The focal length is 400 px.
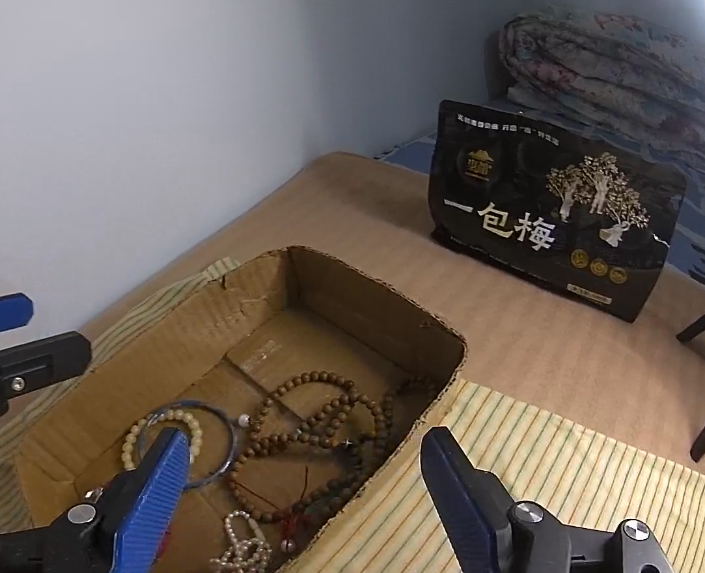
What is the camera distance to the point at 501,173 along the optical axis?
335mm

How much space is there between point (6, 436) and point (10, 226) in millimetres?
195

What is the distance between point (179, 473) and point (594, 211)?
346mm

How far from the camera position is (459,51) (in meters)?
0.76

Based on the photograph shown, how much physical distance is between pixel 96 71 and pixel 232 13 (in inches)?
6.69

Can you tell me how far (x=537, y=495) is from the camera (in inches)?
8.12

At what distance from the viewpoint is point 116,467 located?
22.1 cm

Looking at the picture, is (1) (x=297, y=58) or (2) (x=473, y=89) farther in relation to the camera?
(2) (x=473, y=89)

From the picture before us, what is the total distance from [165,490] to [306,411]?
0.578 ft

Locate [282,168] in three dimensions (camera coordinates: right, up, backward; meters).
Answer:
(-0.091, 0.160, -0.518)

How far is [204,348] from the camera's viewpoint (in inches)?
11.12

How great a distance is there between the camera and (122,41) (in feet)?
0.94

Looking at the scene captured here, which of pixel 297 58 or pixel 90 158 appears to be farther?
pixel 297 58

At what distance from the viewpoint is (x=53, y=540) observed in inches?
1.94

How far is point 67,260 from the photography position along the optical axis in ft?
1.07

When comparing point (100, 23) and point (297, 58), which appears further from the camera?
point (297, 58)

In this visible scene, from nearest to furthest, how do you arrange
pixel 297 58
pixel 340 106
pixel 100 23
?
pixel 100 23
pixel 297 58
pixel 340 106

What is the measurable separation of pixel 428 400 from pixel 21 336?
388 mm

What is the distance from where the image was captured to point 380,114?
0.64 meters

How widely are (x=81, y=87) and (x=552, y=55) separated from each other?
95.7cm

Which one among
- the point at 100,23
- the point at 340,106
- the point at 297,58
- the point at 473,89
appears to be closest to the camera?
the point at 100,23

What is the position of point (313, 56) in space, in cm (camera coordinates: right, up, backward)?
(-4.4, 31.5, -48.0)

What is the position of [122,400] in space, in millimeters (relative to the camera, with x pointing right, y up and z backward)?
(-159, -77, -238)
